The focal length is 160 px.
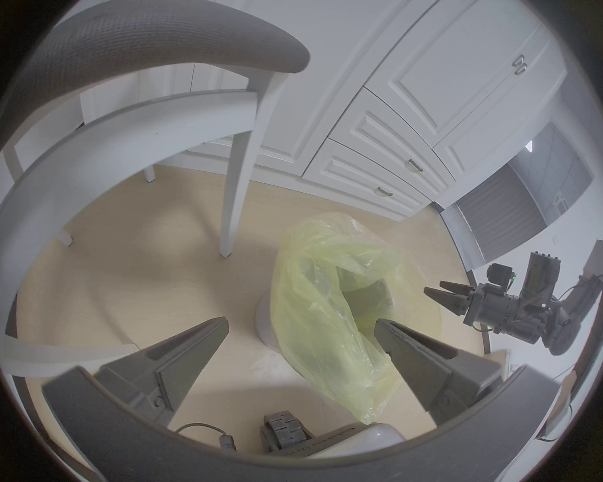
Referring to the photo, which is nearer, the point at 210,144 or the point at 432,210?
the point at 210,144

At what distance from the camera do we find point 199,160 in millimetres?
454

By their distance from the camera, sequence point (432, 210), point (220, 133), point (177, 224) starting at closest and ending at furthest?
point (220, 133) < point (177, 224) < point (432, 210)

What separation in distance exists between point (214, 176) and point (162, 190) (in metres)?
0.183

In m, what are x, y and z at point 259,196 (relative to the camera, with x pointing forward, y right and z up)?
(0.564, -0.151, 0.163)

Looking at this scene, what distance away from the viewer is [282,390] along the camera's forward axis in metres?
0.313

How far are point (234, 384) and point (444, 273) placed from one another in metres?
1.608

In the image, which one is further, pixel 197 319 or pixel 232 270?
pixel 232 270

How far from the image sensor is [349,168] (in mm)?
567

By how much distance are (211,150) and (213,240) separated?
285 millimetres

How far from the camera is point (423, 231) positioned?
1.217 meters

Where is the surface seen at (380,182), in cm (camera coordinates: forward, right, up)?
(64.3, 34.5, 26.0)

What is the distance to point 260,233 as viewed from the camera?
498 mm

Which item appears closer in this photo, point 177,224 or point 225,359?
point 225,359

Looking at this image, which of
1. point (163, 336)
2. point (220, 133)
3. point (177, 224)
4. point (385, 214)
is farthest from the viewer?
point (385, 214)

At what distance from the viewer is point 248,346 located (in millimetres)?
334

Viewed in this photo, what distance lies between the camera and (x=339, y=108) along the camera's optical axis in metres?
0.362

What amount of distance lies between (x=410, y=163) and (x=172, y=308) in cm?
90.8

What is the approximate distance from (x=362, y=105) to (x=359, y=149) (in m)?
0.155

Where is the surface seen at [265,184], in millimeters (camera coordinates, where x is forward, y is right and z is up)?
(603, -141, 223)

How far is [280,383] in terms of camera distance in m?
0.320

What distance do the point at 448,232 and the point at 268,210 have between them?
2514 mm

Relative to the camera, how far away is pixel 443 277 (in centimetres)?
104.5
